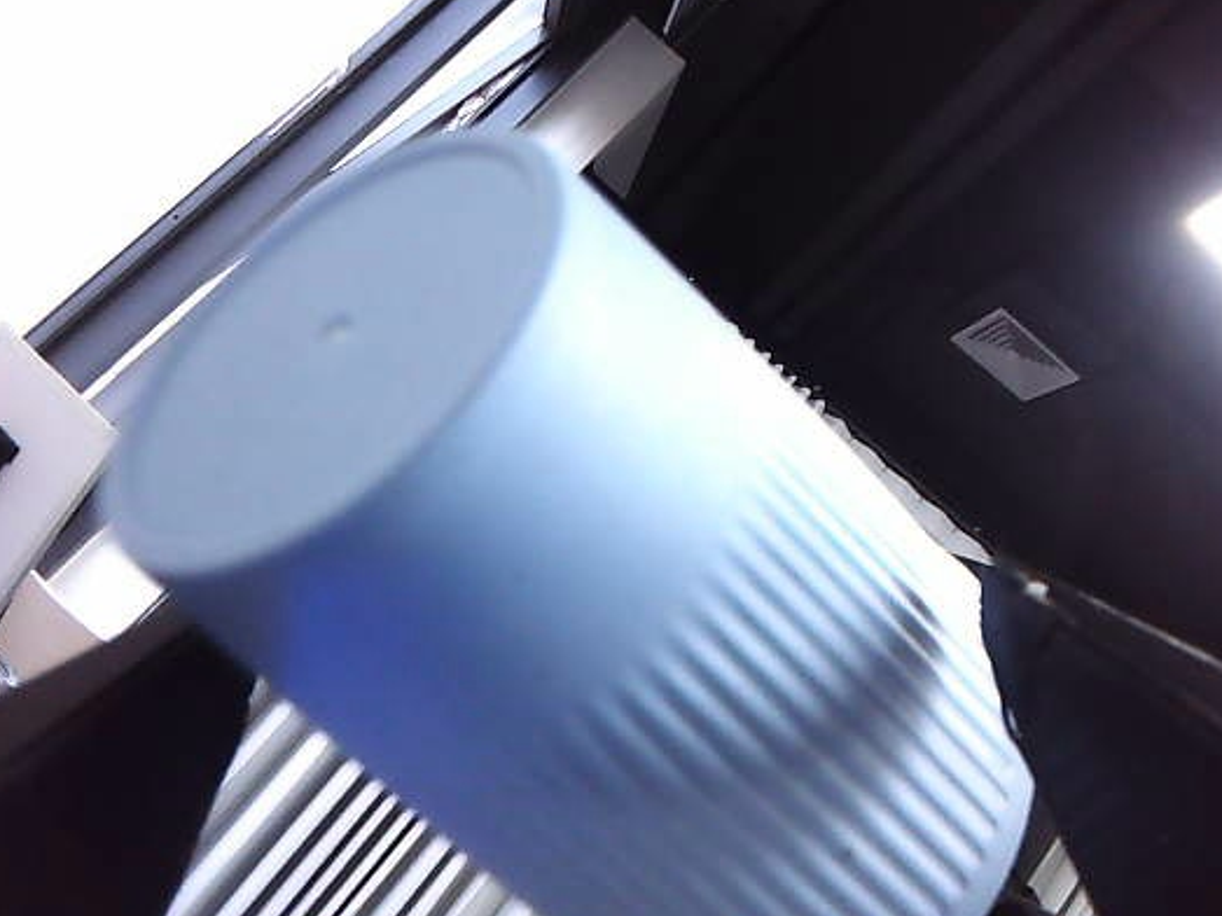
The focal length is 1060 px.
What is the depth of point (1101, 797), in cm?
10.2
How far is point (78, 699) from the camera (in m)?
0.10
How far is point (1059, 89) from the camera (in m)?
3.18
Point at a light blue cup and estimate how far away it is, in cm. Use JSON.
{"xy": [459, 468], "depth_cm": 9.4}
